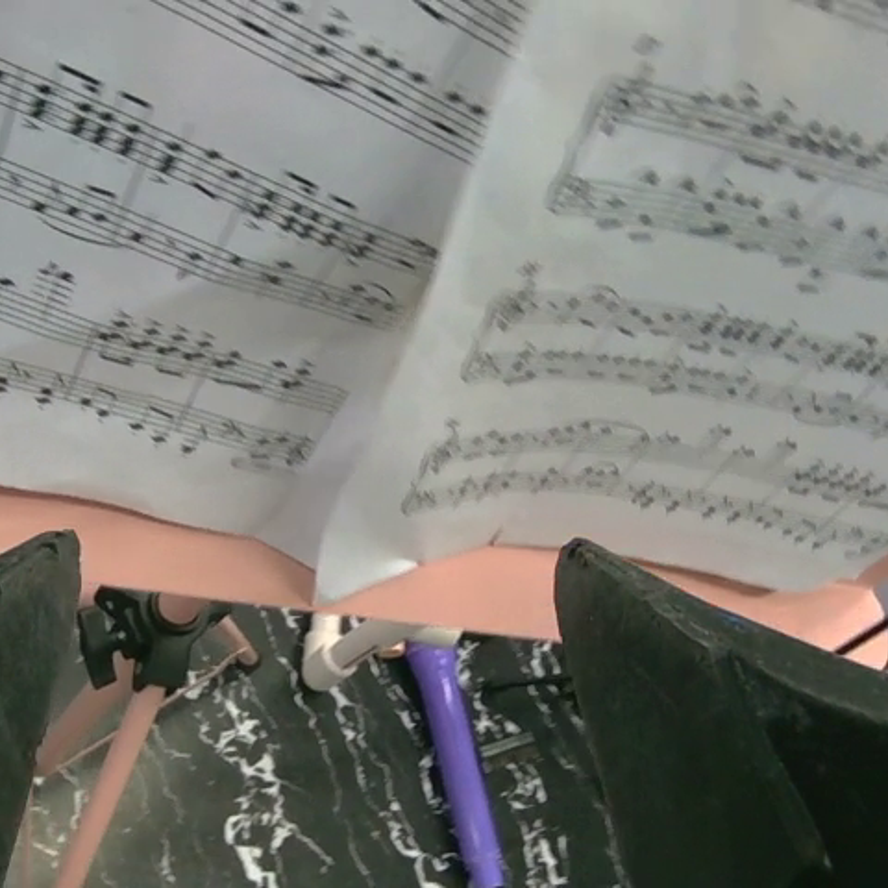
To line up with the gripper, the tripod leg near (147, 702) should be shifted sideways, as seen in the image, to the right.
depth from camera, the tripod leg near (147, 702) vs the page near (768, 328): farther
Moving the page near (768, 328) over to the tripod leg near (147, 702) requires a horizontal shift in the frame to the left.
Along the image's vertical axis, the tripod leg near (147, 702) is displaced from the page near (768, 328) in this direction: down.
